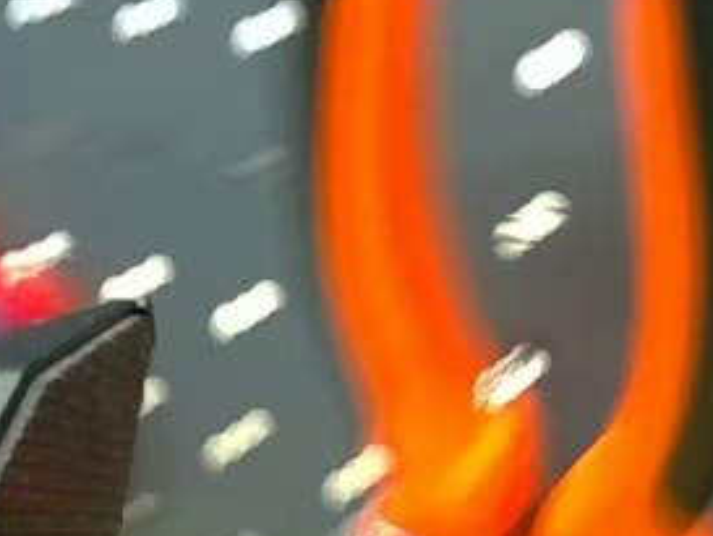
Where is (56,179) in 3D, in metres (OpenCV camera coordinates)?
(-0.054, -0.016, 0.187)

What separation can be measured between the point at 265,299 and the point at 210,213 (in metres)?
0.02

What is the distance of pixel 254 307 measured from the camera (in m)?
0.17

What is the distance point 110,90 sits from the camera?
0.588 feet

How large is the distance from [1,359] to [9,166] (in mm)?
121

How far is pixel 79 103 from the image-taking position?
0.600 ft

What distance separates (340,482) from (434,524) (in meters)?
0.04

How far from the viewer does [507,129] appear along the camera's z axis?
14.0cm

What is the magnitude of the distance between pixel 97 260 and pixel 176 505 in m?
0.04

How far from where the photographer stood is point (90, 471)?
0.282 feet

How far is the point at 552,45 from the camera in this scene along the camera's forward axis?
13.6 cm

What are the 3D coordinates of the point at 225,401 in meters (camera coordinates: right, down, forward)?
(-0.022, 0.022, 0.175)

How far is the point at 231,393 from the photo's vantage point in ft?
0.57

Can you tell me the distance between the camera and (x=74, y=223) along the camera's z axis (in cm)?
18.6
